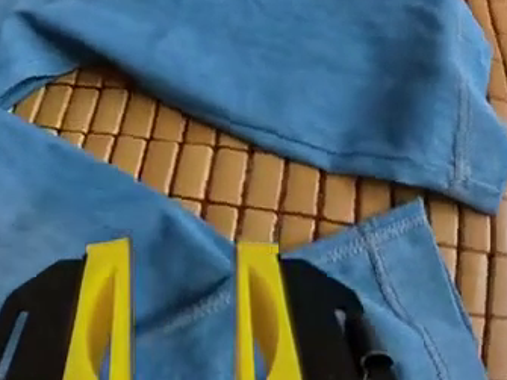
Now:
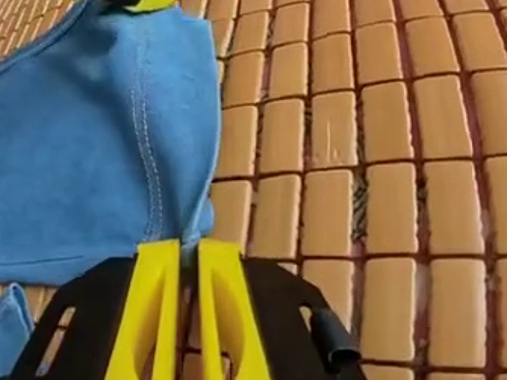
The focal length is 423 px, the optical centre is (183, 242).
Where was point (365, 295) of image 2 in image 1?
out of view
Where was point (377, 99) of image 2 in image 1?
out of view
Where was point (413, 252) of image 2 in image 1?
out of view
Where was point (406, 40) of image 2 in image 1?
out of view
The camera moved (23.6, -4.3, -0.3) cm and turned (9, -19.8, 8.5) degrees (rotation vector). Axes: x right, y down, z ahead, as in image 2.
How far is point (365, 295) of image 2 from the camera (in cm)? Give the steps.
Match in image 1: out of view, so can't triangulate
Depth ≈ 15.2 cm
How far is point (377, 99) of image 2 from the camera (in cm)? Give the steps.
Match in image 1: out of view, so can't triangulate
Depth ≈ 17.7 cm
